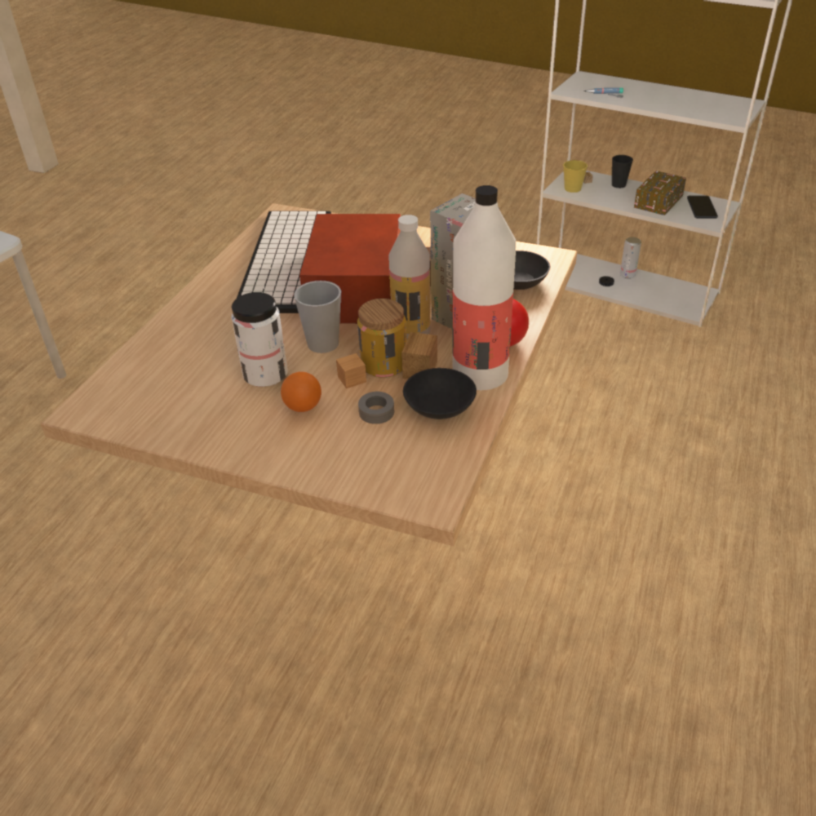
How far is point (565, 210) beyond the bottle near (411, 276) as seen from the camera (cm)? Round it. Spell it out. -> One hundred ninety-eight centimetres
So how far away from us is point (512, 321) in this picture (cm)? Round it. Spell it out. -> One hundred thirty-four centimetres
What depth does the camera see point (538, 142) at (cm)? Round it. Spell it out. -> Three hundred eighty-one centimetres
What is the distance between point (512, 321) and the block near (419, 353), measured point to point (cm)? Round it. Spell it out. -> Sixteen centimetres
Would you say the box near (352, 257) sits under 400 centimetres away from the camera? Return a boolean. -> True
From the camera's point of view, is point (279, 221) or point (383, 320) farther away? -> Point (279, 221)
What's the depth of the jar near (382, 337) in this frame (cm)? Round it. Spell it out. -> One hundred twenty-nine centimetres
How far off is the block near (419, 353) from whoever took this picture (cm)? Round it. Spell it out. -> One hundred thirty centimetres
